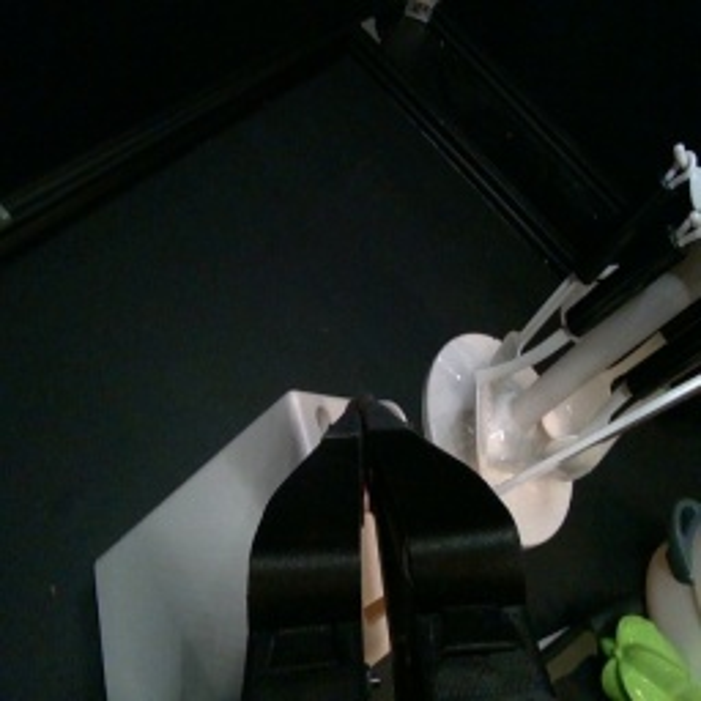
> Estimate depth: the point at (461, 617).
About 7.2 centimeters from the camera.
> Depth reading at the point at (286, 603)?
It's about 7.0 centimeters away.
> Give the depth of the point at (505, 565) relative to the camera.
7.3 centimeters from the camera.
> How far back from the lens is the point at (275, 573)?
Roughly 7.1 centimeters from the viewpoint.
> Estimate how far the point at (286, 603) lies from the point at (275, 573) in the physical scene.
0.4 centimeters or so.
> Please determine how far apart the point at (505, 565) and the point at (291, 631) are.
approx 3.7 centimeters
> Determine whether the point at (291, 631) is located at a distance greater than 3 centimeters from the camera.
Yes
